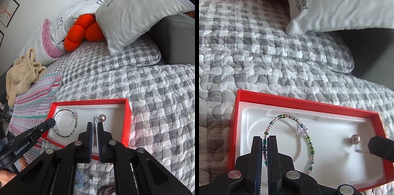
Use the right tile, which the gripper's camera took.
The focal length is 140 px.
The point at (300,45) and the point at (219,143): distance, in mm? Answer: About 269 millimeters.
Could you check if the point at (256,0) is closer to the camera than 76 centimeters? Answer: Yes.
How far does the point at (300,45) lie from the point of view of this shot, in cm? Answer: About 36 centimeters.
